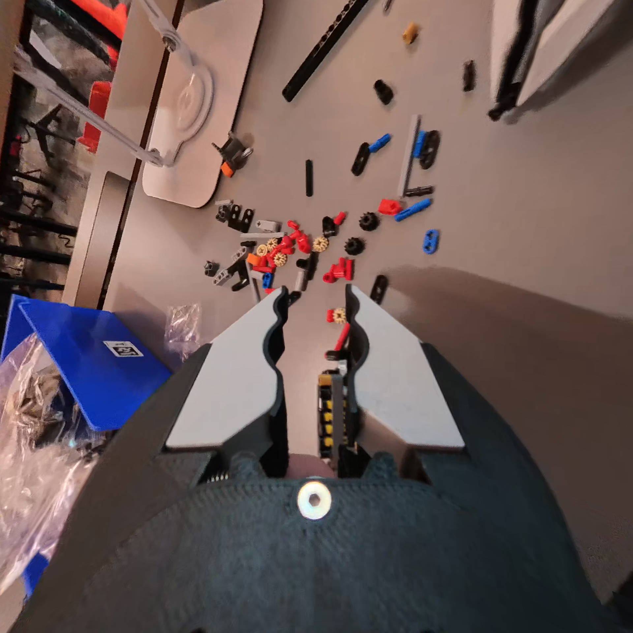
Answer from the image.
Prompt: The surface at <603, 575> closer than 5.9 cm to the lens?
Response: No.

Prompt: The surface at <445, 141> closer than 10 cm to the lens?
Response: No.

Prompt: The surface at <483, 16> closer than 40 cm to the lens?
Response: Yes.

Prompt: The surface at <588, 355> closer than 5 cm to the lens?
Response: No.

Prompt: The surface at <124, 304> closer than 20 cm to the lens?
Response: No.

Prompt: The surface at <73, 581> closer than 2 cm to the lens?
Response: No.

